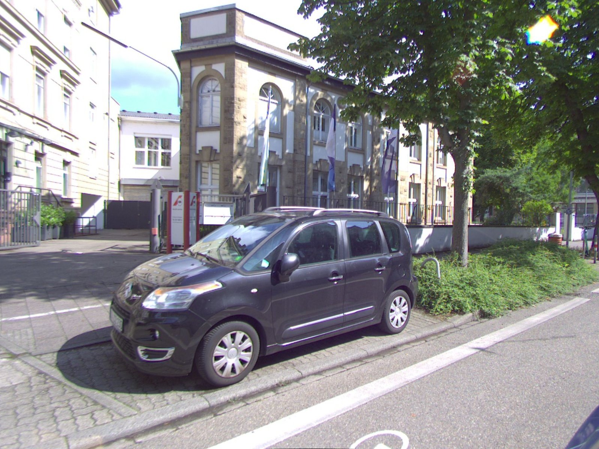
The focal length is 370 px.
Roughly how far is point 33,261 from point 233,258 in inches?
327

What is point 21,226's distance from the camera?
1236cm

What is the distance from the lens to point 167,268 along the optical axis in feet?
12.4

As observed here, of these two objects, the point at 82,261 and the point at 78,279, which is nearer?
the point at 78,279

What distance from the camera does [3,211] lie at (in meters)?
14.4

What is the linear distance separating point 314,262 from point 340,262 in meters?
0.63

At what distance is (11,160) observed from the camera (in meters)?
16.2

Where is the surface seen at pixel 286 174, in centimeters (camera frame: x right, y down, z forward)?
(-60, -223, 1710)

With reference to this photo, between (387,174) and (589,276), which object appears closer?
(589,276)

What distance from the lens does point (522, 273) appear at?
760cm

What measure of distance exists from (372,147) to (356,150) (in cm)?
123

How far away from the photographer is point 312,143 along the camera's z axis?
1798cm

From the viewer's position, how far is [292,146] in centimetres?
1730

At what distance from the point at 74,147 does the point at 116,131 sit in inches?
335

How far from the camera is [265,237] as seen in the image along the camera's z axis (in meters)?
3.94

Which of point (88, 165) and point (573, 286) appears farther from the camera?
point (88, 165)

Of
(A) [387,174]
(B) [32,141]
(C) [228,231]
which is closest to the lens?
(C) [228,231]

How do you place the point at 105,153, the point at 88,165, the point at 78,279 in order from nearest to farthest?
the point at 78,279, the point at 88,165, the point at 105,153

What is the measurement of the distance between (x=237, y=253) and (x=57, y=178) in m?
20.4

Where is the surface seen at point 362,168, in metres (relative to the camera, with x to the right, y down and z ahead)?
(3.52, -2.99, 20.33)

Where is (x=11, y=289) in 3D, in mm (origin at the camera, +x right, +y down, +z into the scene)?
(-4868, 1056, 6496)

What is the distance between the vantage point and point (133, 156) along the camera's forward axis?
31132 mm

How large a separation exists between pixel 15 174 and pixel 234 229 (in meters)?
16.2
